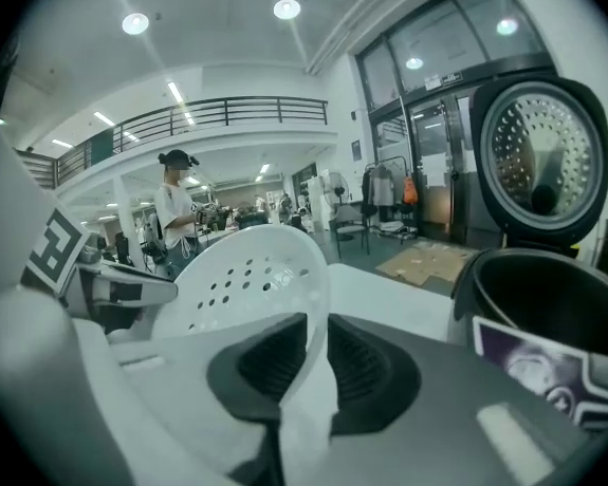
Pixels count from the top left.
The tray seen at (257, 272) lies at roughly 22.1 cm from the camera.
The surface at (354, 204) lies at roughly 360.6 cm from the camera.
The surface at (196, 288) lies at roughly 20.5 cm from the camera.
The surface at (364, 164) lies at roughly 307.0 cm from the camera.
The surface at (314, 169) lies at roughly 501.9 cm from the camera.
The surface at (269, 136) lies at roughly 303.9 cm from the camera.
